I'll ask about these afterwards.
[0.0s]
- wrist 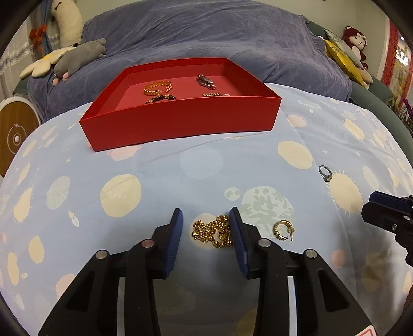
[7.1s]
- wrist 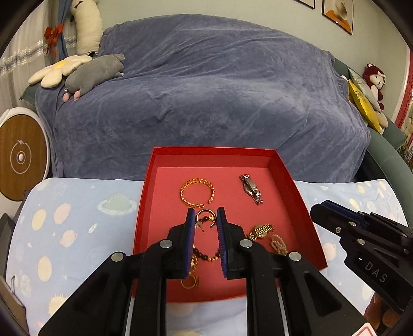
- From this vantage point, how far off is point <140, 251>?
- It's roughly 16.8 cm from the lens.
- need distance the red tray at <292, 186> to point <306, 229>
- Close to 7.9 cm.
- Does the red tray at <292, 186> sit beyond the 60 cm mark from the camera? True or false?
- False.
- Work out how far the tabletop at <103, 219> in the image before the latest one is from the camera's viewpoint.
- Maybe 11.8 cm.
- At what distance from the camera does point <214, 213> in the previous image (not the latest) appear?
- Somewhere near 12.8 cm.
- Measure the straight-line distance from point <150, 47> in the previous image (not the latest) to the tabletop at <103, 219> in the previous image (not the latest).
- About 110.8 cm.
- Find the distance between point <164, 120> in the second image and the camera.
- Maybe 64.5 cm.
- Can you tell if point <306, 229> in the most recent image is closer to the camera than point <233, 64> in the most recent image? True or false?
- True.
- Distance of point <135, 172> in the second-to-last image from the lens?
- I'd estimate 15.2 cm.
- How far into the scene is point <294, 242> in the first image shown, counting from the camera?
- That's 11.1 cm.
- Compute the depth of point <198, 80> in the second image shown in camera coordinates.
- Around 72.5 cm.
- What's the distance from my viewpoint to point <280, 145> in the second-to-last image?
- 18.3 cm, roughly.
